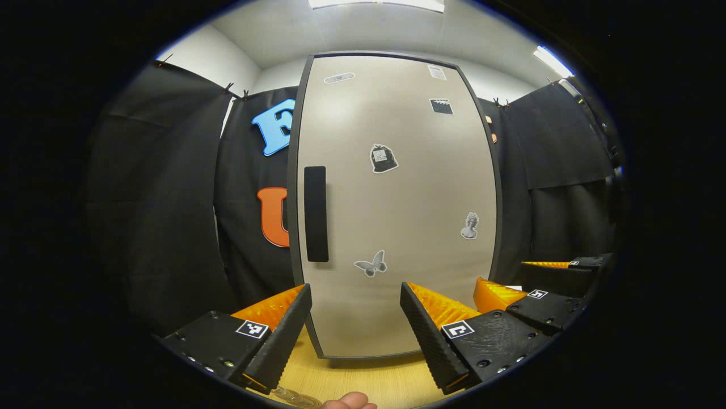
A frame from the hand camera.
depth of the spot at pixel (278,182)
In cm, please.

71.1 centimeters

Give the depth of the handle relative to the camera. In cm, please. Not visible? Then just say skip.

24.2 centimeters

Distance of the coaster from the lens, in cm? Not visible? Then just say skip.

skip

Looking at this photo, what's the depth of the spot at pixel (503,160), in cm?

69.7 centimeters

